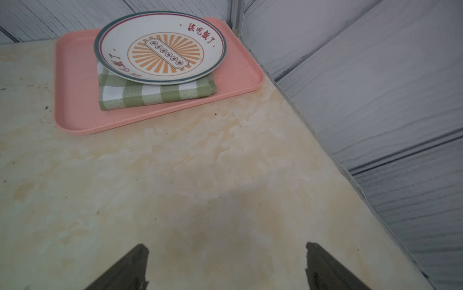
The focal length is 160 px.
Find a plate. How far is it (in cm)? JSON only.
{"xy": [160, 46], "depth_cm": 27.2}
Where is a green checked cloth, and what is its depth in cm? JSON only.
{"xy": [150, 92], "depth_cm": 21.9}
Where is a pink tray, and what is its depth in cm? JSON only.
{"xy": [75, 105], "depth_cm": 22.2}
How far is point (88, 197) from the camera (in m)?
0.174
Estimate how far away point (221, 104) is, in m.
0.257
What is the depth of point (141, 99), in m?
0.221
